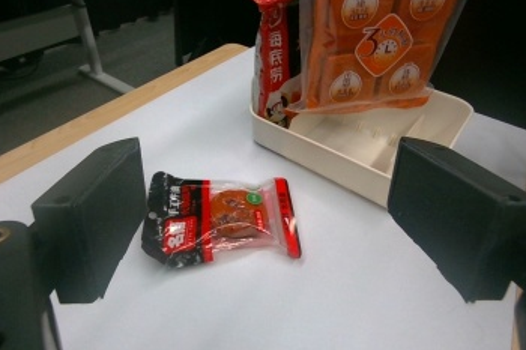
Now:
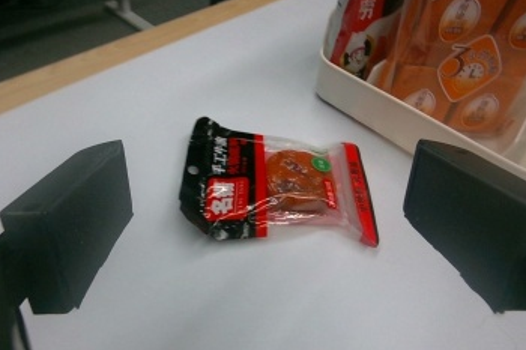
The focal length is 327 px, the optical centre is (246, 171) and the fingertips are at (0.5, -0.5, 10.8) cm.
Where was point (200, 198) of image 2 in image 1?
[159, 237]
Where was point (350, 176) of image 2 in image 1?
[280, 204]
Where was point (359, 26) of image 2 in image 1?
[274, 87]
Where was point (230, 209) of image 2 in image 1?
[182, 242]
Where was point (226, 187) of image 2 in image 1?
[179, 225]
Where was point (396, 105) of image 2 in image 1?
[314, 146]
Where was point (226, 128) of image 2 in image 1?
[179, 178]
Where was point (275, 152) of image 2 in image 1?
[218, 193]
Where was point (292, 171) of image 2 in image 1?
[230, 207]
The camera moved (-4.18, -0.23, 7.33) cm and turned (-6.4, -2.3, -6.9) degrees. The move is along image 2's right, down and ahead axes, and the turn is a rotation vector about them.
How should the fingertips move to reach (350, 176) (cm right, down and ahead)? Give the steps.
In image 1: (280, 204)
Lens distortion: small
With the camera's turn undone = (280, 204) rotated by (6.4, 2.3, 6.9) degrees = (291, 172)
Parallax in x = 291 - 350 = -59 px
Pixels from centre = 291 - 246 = 45 px
Depth = (focal length · move right - pixels from centre · move ahead) / parallax = (327 · (-4.18) - 45 · 7.33) / (-59) = (-1366.86 - 329.85) / (-59) = -1696.71 / (-59) = 28.8 cm
Right of the camera = (x - centre x) · depth / focal length = (350 - 246) · 28.8 / 327 = 9.2 cm
Down from the camera = (y - centre y) · depth / focal length = (176 - 171) · 28.8 / 327 = 0.4 cm
From the fingertips = (right, down, depth) - fingertips = (9.2, 0.4, 28.8) - (0.5, -0.5, 10.8) = (8.7, 0.9, 18.0) cm
Between the fingers? no
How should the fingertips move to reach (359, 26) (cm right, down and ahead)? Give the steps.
In image 1: (274, 87)
Lens distortion: small
With the camera's turn undone = (274, 87) rotated by (6.4, 2.3, 6.9) degrees = (301, 51)
Parallax in x = 301 - 359 = -58 px
Pixels from centre = 301 - 246 = 55 px
Depth = (focal length · move right - pixels from centre · move ahead) / parallax = (327 · (-4.18) - 55 · 7.33) / (-58) = (-1366.86 - 403.15) / (-58) = -1770.01 / (-58) = 30.5 cm
Right of the camera ≈ 10.7 cm
Down from the camera ≈ -13.7 cm
From the fingertips = (right, down, depth) - fingertips = (10.7, -13.7, 30.5) - (0.5, -0.5, 10.8) = (10.2, -13.2, 19.7) cm
Between the fingers? no
